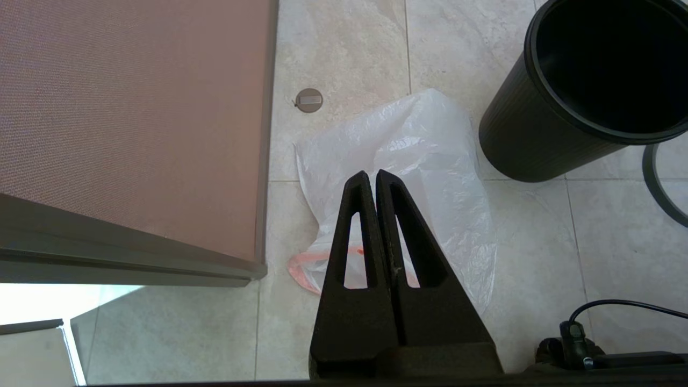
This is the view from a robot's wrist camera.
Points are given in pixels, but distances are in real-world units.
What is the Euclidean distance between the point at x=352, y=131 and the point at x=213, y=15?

About 31 centimeters.

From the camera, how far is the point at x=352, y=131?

About 67 centimeters from the camera.

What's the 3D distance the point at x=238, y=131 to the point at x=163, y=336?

Roughly 39 centimeters in a straight line.

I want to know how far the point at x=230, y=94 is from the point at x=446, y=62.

Straight line: 53 centimeters.

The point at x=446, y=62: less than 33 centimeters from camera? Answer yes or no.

No.

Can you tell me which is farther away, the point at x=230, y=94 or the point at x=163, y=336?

The point at x=163, y=336 is the farther one.

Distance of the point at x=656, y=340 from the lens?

About 64 centimeters.

